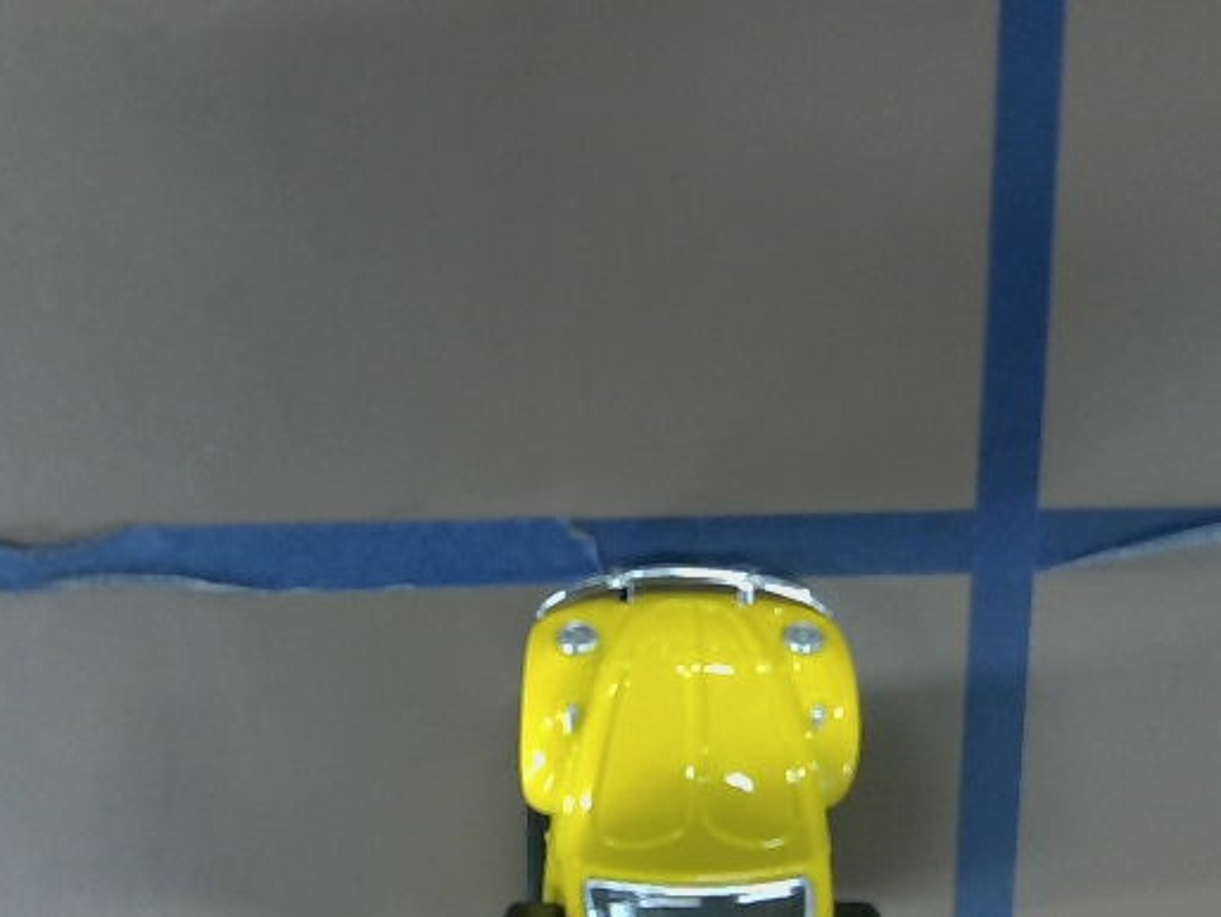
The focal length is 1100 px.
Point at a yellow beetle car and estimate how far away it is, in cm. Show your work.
Pixel: (692, 690)
Opposite edges: (547, 854), (827, 854)
Apparent size = 827 - 547 = 280 px
Real size ~ 3.6 cm
Depth = focal length * real size / apparent size = 1100 * 3.6 / 280 = 14.1 cm
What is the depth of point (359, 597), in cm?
16.6
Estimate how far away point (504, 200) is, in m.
0.158
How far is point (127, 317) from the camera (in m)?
0.157
